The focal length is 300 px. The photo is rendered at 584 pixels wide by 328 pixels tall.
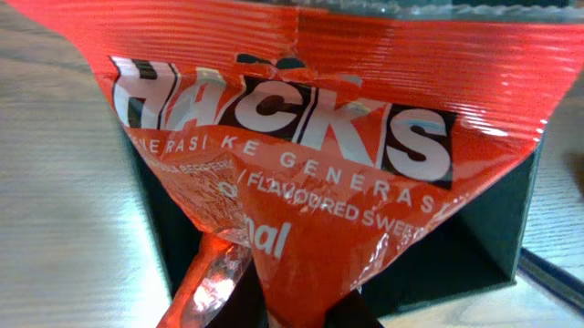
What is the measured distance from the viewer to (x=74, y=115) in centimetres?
17.0

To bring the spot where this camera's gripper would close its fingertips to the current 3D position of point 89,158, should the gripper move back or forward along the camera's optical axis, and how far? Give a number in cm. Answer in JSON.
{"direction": "forward", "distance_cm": 8.4}

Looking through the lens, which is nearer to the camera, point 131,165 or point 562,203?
point 131,165

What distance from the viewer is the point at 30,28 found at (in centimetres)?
15.3

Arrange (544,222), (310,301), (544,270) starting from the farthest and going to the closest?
(544,222) → (544,270) → (310,301)

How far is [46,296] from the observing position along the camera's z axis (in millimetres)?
202

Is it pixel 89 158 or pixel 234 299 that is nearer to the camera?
pixel 234 299

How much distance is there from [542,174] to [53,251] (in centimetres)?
39.5

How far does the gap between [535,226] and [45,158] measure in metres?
0.407

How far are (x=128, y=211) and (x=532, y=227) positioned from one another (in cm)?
35.8

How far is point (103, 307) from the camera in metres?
0.214

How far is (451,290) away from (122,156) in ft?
0.710

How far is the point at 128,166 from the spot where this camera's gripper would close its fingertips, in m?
0.142

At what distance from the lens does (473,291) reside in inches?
6.92

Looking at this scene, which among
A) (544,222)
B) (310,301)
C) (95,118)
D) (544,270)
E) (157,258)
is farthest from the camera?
(544,222)

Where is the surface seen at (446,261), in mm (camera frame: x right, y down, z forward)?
(101, 65, 194)

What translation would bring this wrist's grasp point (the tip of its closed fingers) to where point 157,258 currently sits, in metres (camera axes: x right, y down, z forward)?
(-0.097, 0.034, 0.115)

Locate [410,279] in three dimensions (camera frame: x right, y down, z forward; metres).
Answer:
(0.072, 0.072, 0.184)

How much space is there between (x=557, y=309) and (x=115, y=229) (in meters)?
0.470

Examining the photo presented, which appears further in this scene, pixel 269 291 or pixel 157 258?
pixel 157 258

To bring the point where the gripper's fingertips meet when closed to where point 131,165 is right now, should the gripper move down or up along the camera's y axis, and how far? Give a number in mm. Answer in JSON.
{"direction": "up", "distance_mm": 33}

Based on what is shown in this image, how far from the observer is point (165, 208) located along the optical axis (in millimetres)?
199

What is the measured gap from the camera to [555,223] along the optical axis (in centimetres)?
29.4

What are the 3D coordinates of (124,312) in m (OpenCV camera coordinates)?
(-0.127, 0.111, 0.219)

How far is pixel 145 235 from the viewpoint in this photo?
0.204 metres

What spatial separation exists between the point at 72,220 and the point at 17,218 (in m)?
0.029

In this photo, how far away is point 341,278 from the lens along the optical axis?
0.219ft
